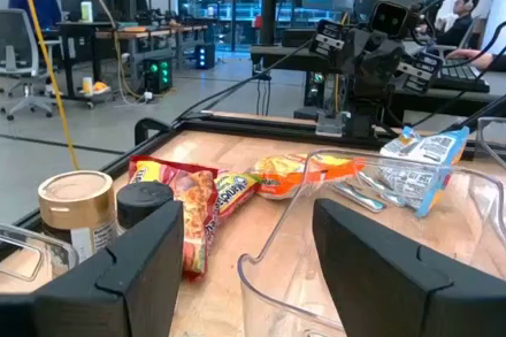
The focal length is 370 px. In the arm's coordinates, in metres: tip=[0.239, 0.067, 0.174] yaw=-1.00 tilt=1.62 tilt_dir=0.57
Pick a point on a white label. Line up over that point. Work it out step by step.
White label: at (89, 239)
Spot straight below the gripper: below the image
Gap right in the image ≈ -0.106 m
Gap up in the image ≈ 0.156 m
Image right, in the arm's axes = (cos(yaw), sin(yaw)) = (cos(-1.00), sin(-1.00)) = (0.540, -0.841)
Image up, in the arm's axes = (-sin(yaw), cos(yaw)) = (0.841, 0.540)
Move = gap right × image right + gap up × image up = -0.106 × (0.540, -0.841) + 0.156 × (0.841, 0.540) = (0.074, 0.173) m
Goal = tip + move = (0.239, 0.067) + (0.074, 0.173) = (0.313, 0.240) m
Distance to move = √(0.074² + 0.173²) = 0.188 m
Lined up before moving (within 0.02 m)? 0.188 ≥ 0.02, so no
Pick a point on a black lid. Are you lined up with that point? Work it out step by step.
Black lid: at (143, 196)
Spot straight below the gripper: below the image
Gap right in the image ≈ -0.061 m
Gap up in the image ≈ 0.155 m
Image right, in the arm's axes = (cos(yaw), sin(yaw)) = (cos(-1.00), sin(-1.00)) = (0.540, -0.841)
Image up, in the arm's axes = (-sin(yaw), cos(yaw)) = (0.841, 0.540)
Move = gap right × image right + gap up × image up = -0.061 × (0.540, -0.841) + 0.155 × (0.841, 0.540) = (0.097, 0.135) m
Goal = tip + move = (0.239, 0.067) + (0.097, 0.135) = (0.336, 0.202) m
Distance to move = √(0.097² + 0.135²) = 0.166 m
Lined up (within 0.02 m)? 0.166 ≥ 0.02, so no
